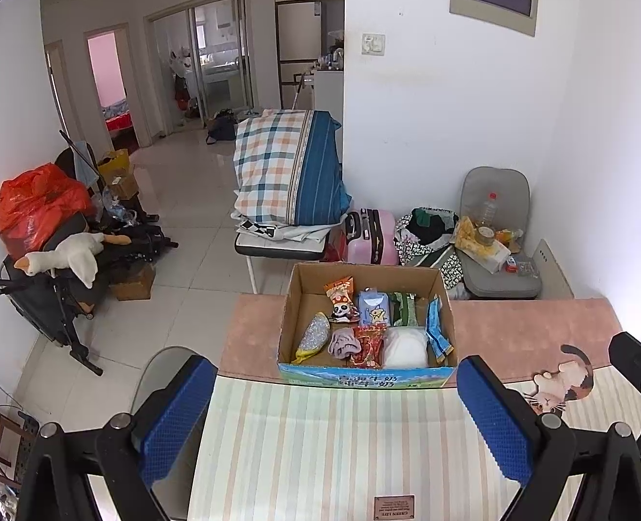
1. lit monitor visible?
no
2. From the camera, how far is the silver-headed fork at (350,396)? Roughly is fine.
This image doesn't seem to have a silver-headed fork in it.
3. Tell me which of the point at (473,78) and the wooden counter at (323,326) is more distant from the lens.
I'd need a view that shows the wooden counter, and this one doesn't.
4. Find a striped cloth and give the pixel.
(332,450)
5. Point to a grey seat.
(504,283)
